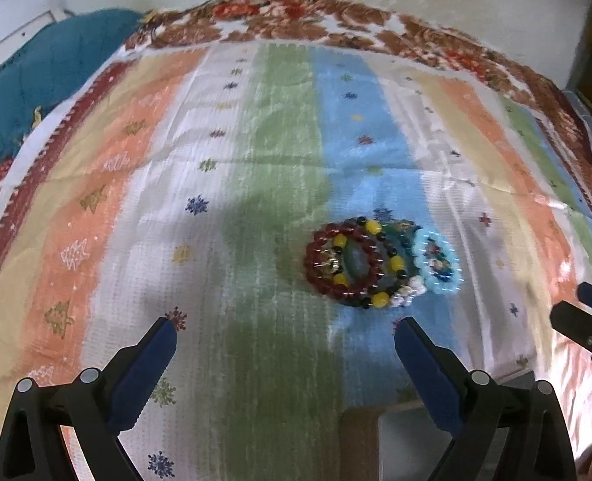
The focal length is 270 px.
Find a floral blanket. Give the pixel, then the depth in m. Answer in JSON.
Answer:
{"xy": [325, 22], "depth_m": 0.567}

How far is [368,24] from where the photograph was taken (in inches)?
22.65

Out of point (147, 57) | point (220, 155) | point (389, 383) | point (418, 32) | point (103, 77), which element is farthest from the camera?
point (418, 32)

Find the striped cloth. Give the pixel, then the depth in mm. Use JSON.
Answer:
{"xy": [263, 141], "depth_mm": 311}

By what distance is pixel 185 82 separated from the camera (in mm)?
377

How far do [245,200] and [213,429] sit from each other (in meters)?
0.207

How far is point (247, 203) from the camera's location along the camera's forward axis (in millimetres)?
261

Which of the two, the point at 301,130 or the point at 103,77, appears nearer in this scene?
the point at 301,130

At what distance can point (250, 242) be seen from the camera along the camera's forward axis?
0.238 metres

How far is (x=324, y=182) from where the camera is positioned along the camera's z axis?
0.936ft

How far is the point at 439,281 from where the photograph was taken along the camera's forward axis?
0.736 feet

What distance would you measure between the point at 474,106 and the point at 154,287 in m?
0.679

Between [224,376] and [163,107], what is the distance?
14.65 inches

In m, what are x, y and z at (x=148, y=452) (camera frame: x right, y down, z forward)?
(-0.106, 0.154, 0.128)

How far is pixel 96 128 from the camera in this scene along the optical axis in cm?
31.4

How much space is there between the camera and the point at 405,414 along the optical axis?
0.410 ft

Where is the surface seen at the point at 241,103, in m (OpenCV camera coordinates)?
(-0.077, -0.197, 0.346)

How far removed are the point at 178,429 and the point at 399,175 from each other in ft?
1.091

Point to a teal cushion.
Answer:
(26, 97)

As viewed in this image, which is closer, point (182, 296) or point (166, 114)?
point (182, 296)
